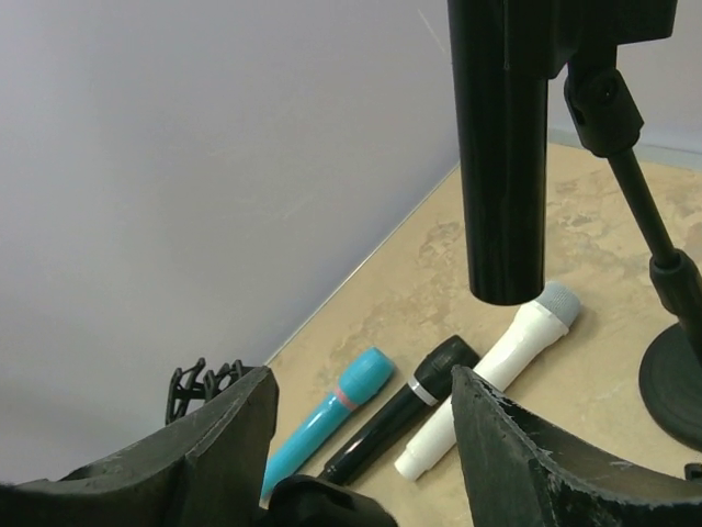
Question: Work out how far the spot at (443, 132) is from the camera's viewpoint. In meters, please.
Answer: 0.802m

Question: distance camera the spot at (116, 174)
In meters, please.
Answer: 0.661m

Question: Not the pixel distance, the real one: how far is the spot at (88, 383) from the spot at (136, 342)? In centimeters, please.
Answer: 10.3cm

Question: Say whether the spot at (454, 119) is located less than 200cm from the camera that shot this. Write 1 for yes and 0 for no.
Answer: 1

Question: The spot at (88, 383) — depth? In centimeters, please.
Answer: 77.7cm

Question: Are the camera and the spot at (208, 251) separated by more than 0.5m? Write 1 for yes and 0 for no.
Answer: 1

